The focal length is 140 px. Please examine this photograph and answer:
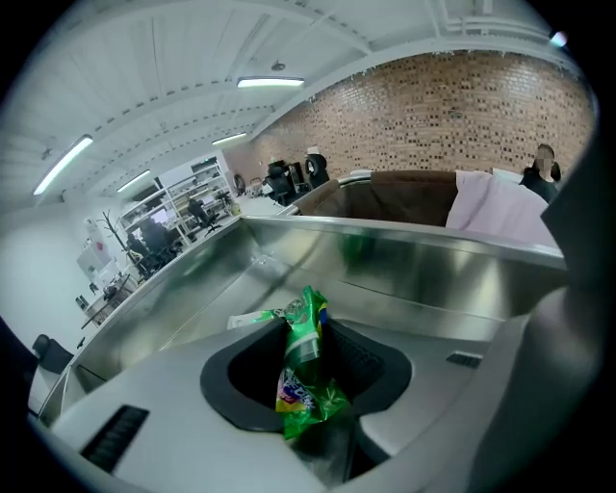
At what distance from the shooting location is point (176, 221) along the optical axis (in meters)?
3.17

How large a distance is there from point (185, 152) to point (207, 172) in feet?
3.14

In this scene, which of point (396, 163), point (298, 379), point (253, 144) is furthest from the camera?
point (253, 144)

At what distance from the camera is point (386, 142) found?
246.4 centimetres

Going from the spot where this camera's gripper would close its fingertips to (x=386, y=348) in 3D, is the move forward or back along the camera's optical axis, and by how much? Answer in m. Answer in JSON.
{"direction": "back", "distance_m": 0.055}

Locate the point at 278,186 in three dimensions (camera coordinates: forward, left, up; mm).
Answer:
(2670, 556, 1125)

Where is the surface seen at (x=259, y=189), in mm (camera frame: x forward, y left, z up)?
(5221, 1836, 2119)

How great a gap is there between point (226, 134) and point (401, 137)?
16.807 feet

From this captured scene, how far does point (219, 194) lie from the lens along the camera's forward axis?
4188 mm

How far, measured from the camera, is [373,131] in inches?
98.28

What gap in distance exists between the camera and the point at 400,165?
99.93 inches

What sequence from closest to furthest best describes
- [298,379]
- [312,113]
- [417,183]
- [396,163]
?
[298,379] → [417,183] → [396,163] → [312,113]

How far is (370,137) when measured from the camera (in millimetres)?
2627

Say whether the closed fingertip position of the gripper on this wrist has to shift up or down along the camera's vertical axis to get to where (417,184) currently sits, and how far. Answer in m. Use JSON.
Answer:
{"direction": "up", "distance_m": 0.194}

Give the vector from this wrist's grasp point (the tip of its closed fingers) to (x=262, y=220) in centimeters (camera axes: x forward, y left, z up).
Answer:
(7.4, 6.7, 8.4)

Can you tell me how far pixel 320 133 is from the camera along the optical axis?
3.34 m

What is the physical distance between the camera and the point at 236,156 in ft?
15.36

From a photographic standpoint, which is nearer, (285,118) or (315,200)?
(315,200)

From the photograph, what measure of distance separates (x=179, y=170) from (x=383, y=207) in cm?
539.1

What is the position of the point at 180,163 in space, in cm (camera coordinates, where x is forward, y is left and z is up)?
(313.8, 373.6, 239.9)

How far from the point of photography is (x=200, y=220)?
3314 millimetres

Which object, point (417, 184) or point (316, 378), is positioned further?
point (417, 184)

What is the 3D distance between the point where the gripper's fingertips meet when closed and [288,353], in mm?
39

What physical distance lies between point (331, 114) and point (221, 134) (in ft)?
11.69

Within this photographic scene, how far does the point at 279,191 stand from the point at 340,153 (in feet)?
6.65

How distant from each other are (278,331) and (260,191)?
583.0 centimetres

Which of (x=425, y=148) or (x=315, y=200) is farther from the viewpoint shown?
(x=425, y=148)
